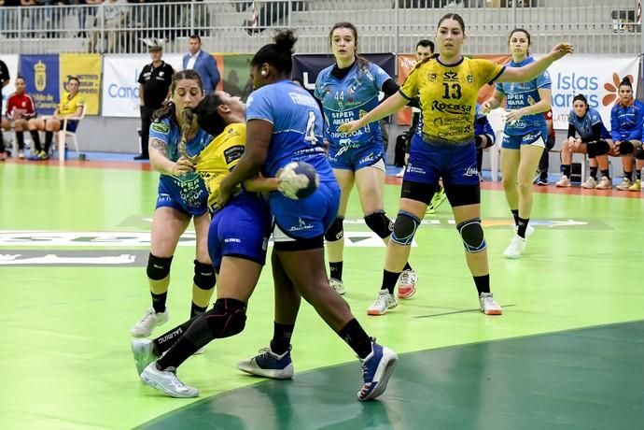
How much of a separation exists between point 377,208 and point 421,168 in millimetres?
858

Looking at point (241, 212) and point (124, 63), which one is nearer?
point (241, 212)

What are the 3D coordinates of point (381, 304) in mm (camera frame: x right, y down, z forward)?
(430, 646, 7934)

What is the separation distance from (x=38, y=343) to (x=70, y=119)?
1787 cm

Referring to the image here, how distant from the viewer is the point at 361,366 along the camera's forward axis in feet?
19.5

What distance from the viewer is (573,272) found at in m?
9.89

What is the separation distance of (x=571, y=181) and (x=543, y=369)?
13.3 m

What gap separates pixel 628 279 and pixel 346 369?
4090 millimetres

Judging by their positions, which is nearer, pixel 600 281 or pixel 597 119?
pixel 600 281

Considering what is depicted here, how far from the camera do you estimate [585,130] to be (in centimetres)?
1850

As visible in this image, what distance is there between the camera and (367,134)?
8625mm

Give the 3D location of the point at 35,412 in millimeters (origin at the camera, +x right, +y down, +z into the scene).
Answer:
(-1398, 962, 5332)

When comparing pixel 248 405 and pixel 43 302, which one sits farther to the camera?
pixel 43 302

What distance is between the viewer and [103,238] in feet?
38.2

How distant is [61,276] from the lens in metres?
9.32

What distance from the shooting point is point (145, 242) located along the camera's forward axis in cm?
1143

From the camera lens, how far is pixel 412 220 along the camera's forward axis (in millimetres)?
7852

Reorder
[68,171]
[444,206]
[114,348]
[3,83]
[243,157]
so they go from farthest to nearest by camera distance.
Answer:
[3,83]
[68,171]
[444,206]
[114,348]
[243,157]

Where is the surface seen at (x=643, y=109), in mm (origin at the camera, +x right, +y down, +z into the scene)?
(5292, -1728, 18016)

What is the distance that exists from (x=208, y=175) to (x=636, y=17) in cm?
1586

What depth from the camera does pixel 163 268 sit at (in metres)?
6.73

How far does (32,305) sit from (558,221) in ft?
25.1

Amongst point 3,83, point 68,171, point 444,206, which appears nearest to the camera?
point 444,206
